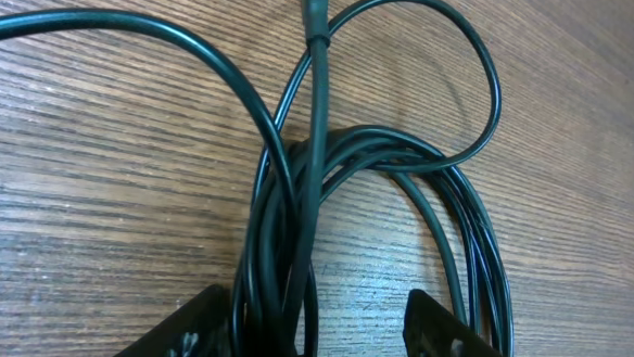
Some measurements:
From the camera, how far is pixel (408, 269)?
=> Roughly 0.136 m from the viewpoint.
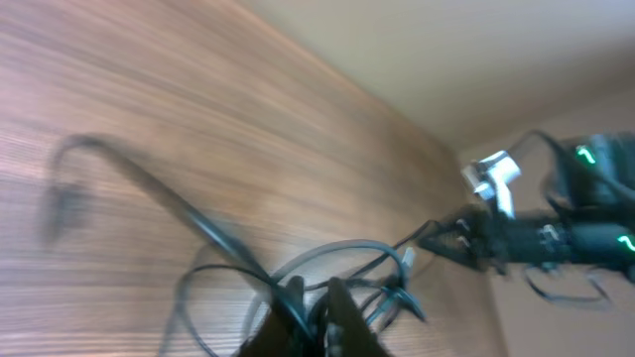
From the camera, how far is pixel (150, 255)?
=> Roughly 0.320 m from the viewpoint.
